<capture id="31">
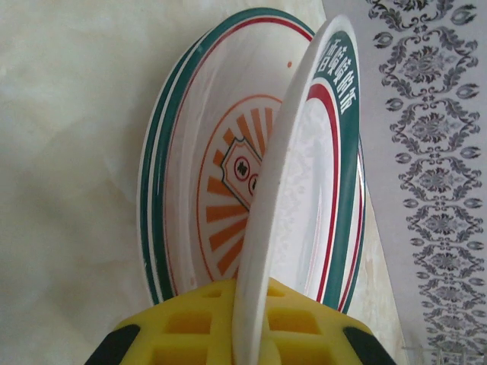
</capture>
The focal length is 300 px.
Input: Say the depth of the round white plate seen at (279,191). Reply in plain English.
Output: About 6.3cm from the camera.
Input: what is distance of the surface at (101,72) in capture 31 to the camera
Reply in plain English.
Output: I'd say 11.1cm.
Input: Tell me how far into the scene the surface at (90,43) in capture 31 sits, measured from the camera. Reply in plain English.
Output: Roughly 10.8cm.
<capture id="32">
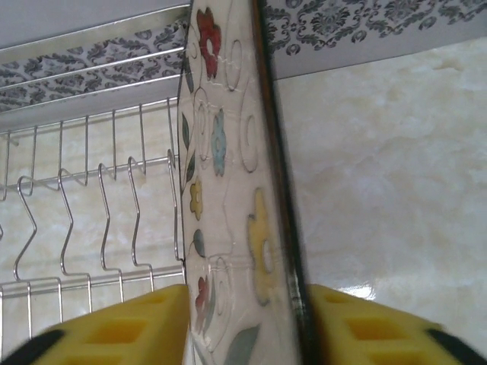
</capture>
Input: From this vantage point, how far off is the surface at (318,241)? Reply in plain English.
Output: Roughly 27.9cm.
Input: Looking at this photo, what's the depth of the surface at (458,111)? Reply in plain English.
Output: Looks like 28.5cm.
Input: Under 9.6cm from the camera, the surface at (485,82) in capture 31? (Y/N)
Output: N
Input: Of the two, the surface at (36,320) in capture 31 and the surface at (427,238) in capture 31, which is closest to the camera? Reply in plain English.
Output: It's the surface at (36,320) in capture 31.
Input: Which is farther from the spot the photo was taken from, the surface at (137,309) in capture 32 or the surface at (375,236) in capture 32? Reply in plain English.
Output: The more distant is the surface at (375,236) in capture 32.
